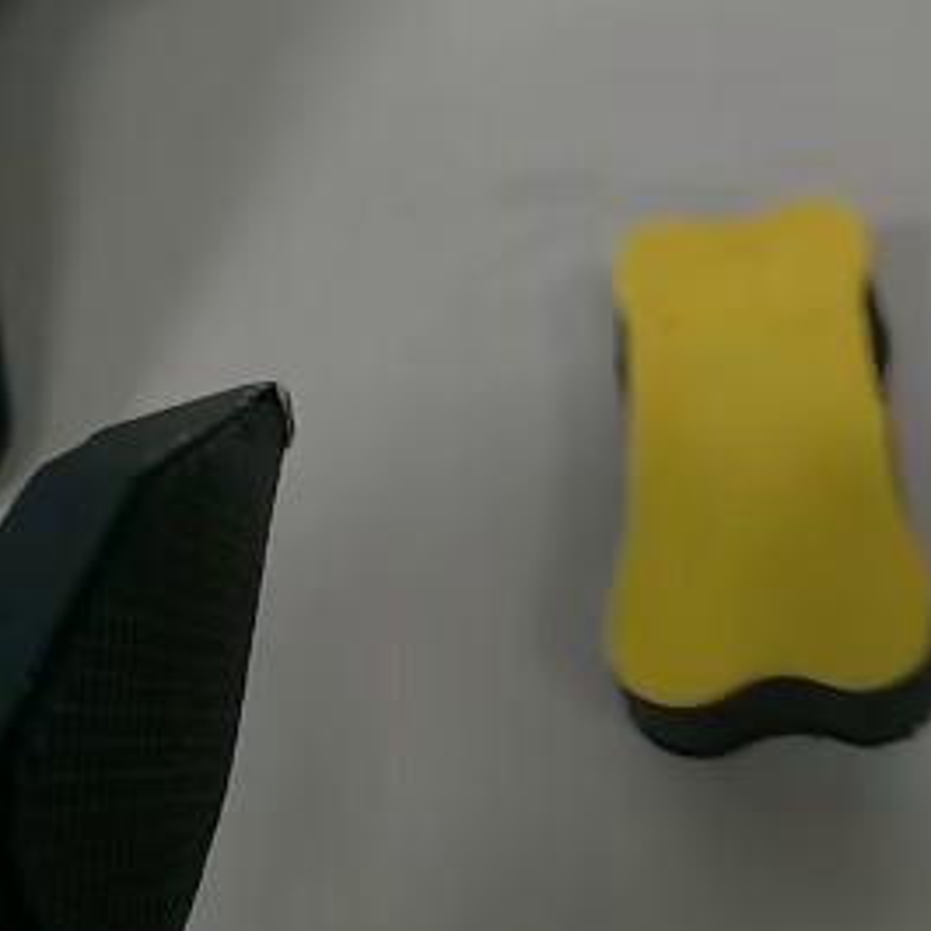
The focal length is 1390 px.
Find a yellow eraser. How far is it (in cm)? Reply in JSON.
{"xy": [771, 603], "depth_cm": 16.0}
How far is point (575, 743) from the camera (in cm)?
17.3
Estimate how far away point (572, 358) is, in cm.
20.7
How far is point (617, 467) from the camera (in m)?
0.196
